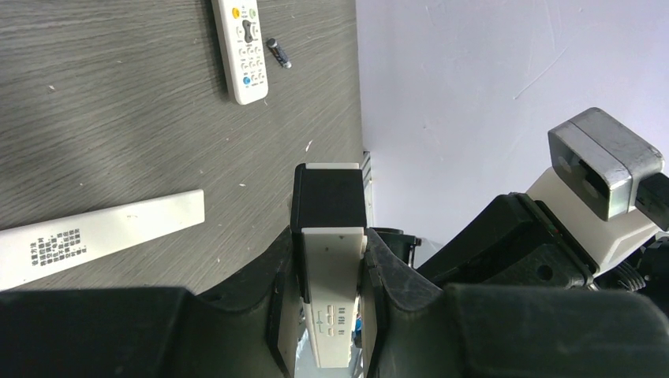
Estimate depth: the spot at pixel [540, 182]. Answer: 19.6cm
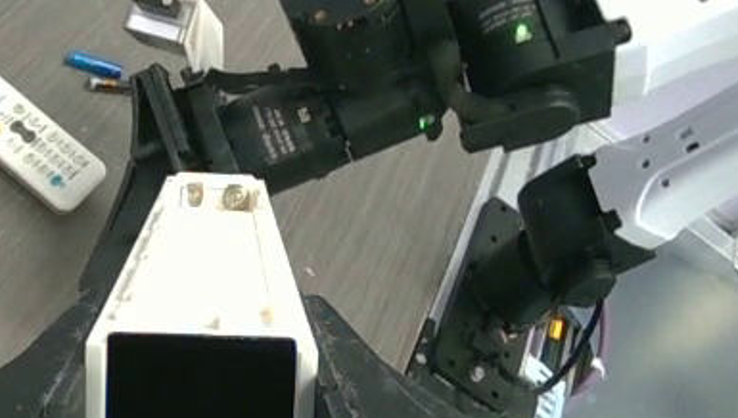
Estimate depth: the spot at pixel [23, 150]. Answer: 50.9cm
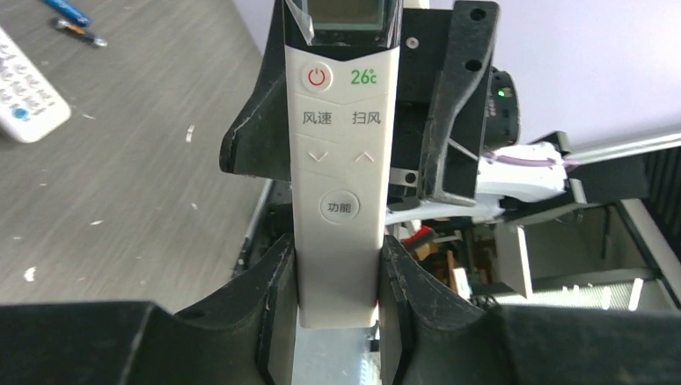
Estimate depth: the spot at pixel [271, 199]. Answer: 60.0cm
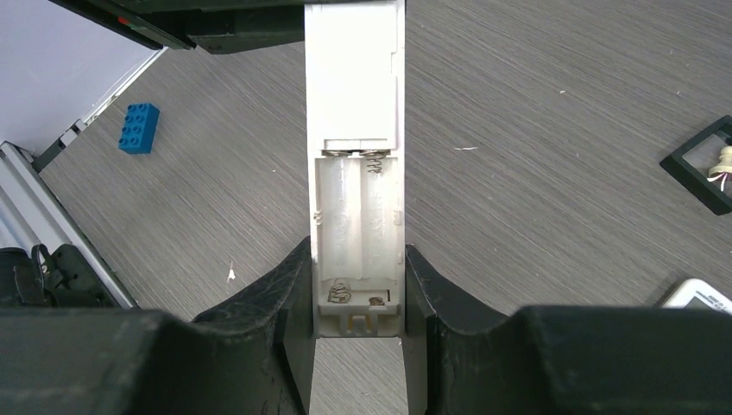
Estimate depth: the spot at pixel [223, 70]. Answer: 50.2cm
